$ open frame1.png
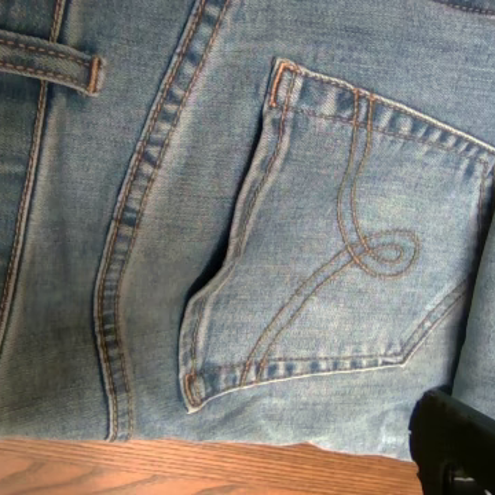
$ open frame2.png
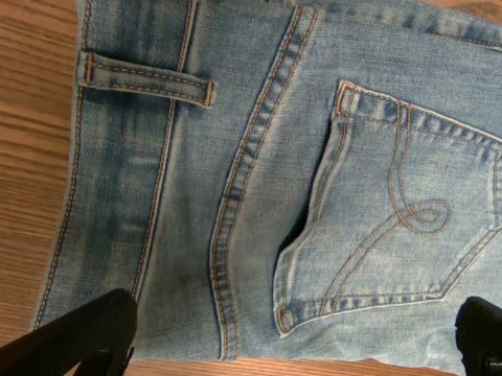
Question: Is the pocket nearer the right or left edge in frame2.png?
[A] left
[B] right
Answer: B

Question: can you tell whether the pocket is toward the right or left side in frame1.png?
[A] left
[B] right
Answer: B

